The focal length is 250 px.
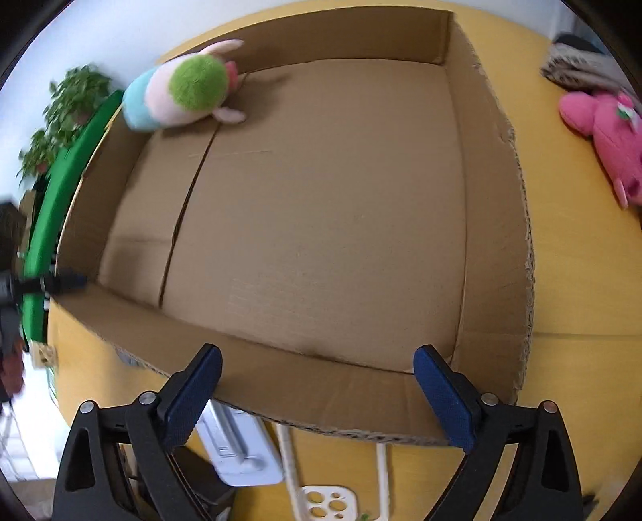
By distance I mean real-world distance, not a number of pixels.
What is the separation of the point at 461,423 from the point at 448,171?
17.4 cm

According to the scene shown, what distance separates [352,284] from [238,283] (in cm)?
8.8

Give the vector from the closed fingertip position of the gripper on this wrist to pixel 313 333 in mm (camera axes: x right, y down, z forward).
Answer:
(-6, 4, 36)

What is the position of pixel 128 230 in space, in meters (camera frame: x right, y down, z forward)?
(-0.240, -0.054, 0.236)

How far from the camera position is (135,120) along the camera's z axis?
0.593 feet

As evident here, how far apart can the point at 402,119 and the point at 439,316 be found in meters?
0.171

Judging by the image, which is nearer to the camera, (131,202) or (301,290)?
(301,290)

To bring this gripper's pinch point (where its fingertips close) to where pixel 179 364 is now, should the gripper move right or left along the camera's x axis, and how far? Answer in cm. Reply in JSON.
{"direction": "left", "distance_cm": 8.4}

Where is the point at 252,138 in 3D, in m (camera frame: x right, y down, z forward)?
(-0.068, -0.136, 0.214)

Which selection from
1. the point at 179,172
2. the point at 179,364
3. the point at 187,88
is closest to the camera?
the point at 179,364

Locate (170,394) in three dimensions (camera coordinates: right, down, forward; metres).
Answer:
(-0.053, 0.043, 0.068)

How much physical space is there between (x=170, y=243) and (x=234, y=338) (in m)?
0.121

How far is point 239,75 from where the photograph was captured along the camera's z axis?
0.249m

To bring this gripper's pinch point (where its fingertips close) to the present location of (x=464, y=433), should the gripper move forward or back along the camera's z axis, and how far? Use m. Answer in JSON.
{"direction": "back", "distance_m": 0.071}

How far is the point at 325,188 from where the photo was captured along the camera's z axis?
0.184 m

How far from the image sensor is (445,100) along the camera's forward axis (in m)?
0.176

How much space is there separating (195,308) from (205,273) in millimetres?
32

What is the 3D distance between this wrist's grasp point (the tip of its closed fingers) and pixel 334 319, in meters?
0.035

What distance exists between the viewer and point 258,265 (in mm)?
184

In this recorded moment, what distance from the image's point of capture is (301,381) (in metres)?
0.127

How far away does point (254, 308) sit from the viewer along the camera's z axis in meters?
0.178

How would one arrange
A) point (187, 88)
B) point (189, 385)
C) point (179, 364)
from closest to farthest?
point (189, 385) < point (179, 364) < point (187, 88)

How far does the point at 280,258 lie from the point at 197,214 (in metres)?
0.103

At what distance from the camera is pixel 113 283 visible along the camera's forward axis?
0.746 feet

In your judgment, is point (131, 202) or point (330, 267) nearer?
point (330, 267)

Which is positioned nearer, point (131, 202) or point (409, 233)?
point (409, 233)

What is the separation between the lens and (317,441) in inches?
5.84
